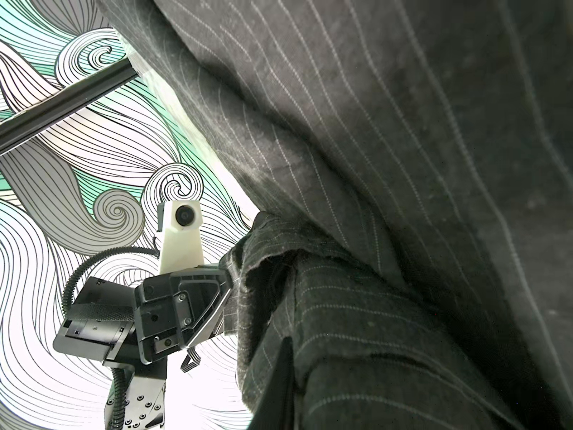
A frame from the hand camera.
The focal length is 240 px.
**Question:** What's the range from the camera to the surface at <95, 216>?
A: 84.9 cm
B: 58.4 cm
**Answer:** B

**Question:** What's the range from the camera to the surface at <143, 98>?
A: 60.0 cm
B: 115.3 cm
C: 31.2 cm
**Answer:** A

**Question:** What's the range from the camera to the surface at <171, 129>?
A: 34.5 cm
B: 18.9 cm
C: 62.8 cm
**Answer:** C

